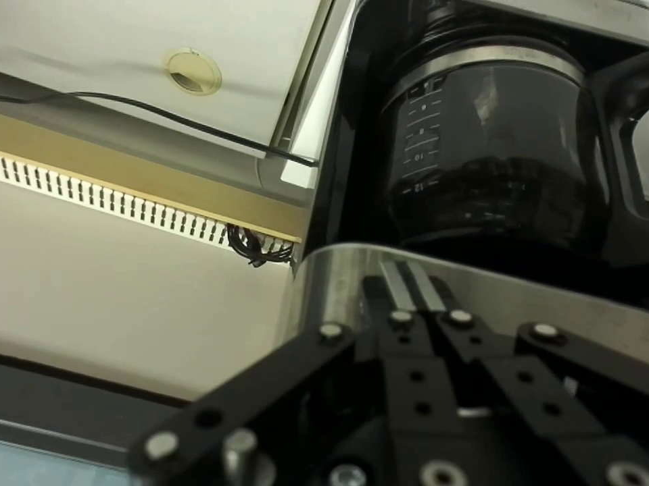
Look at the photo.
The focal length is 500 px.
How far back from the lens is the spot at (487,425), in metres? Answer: 0.096 m
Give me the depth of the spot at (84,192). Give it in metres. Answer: 0.587 m
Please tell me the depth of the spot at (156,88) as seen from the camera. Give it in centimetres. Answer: 61.9 cm
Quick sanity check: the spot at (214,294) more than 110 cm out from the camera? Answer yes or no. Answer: No
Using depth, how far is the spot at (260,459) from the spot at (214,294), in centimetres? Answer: 51.9 cm
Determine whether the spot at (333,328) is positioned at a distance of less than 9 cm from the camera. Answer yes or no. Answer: No
